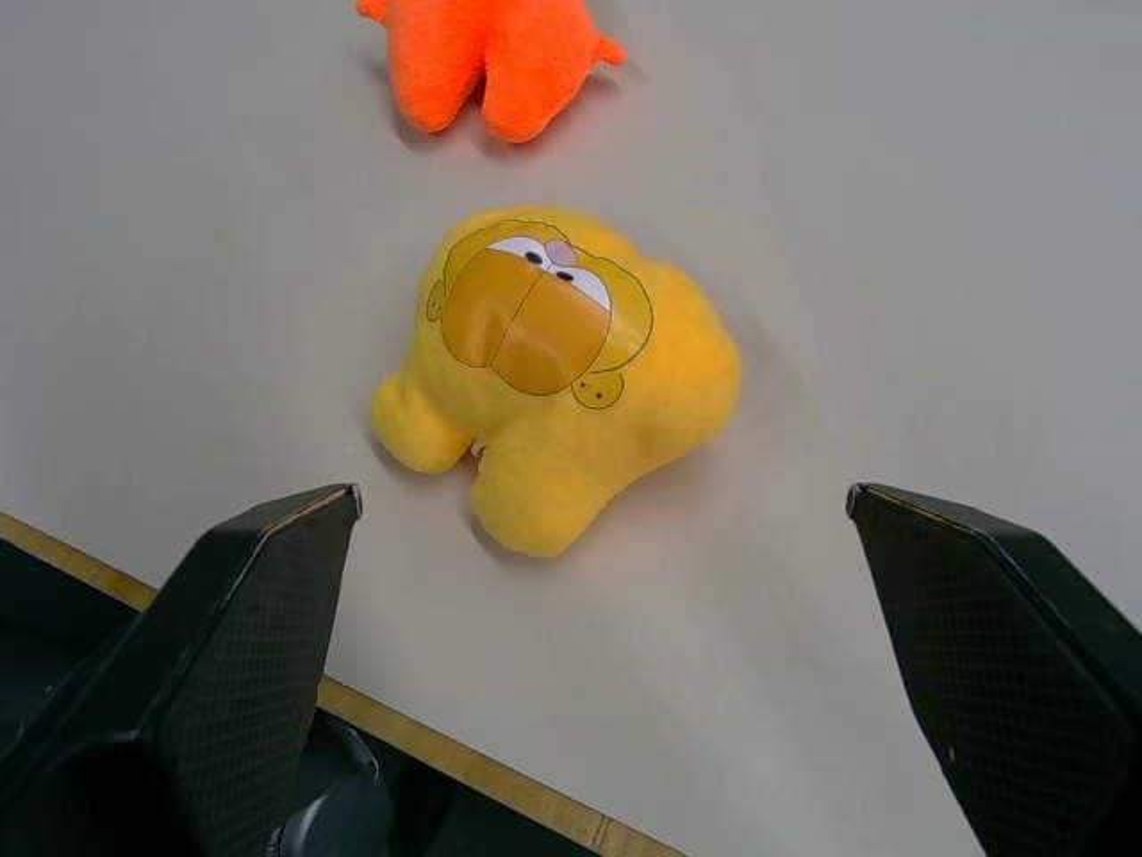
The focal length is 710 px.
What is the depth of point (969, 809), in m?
0.077
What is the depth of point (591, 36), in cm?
28.0
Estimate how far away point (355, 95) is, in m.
0.328
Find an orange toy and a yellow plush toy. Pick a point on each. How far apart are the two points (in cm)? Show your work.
Orange toy: pixel (537, 49), depth ~ 27.2 cm
Yellow plush toy: pixel (568, 356), depth ~ 19.4 cm
Gap in the image plane ~ 12.8 cm
Depth gap = 27.2 - 19.4 = 7.8 cm
Distance = sqrt(gap in the image plane**2 + depth gap**2) = sqrt(12.8**2 + 7.8**2) = 15.0 cm
